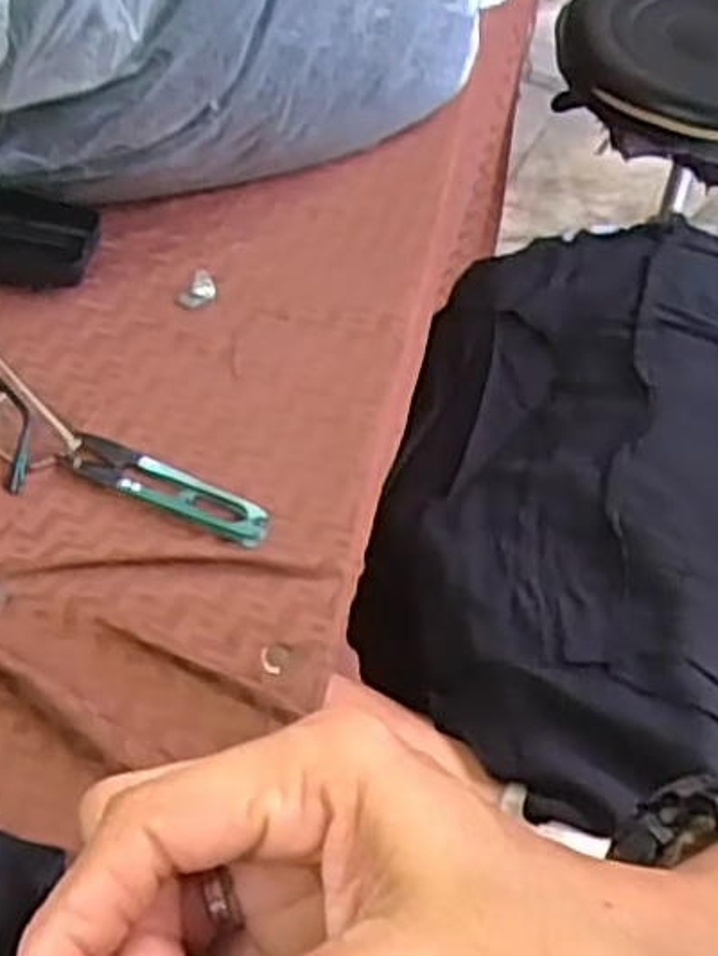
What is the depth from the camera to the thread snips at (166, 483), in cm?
49.0
